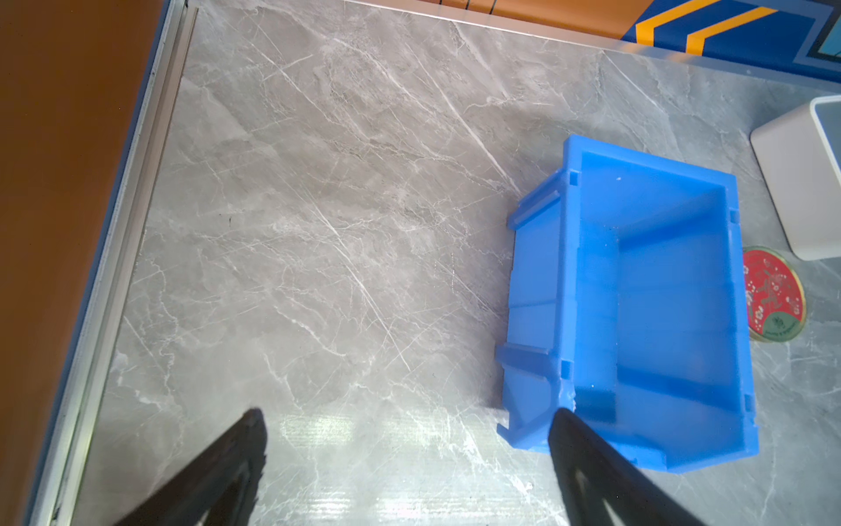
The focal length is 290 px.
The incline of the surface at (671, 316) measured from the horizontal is 90°.
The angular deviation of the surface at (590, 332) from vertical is 90°.
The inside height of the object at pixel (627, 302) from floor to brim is 10.9 cm.
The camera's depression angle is 76°.
